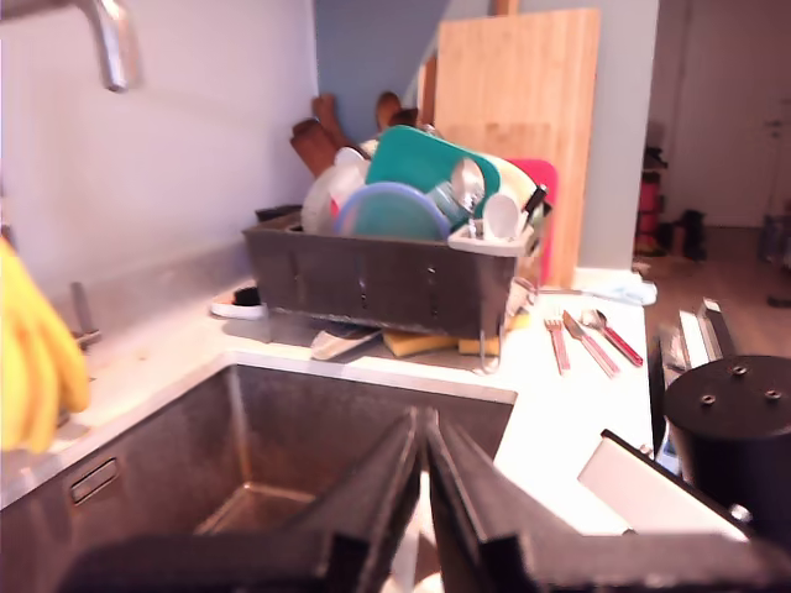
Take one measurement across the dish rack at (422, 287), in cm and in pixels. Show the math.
Real span ~ 32.8 cm
Edge pixels: (249, 251), (505, 313)
Apparent span = sqrt((505 - 249)**2 + (313 - 251)**2) = 263 px
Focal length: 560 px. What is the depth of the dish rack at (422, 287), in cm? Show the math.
Distance = focal length * real span / apparent span = 560 * 32.8 / 263 = 69.8 cm
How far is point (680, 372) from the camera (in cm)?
82.2
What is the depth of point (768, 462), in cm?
21.3
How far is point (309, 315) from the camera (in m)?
0.726
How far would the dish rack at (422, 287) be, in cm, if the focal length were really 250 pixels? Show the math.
Distance = focal length * real span / apparent span = 250 * 32.8 / 263 = 31.2 cm
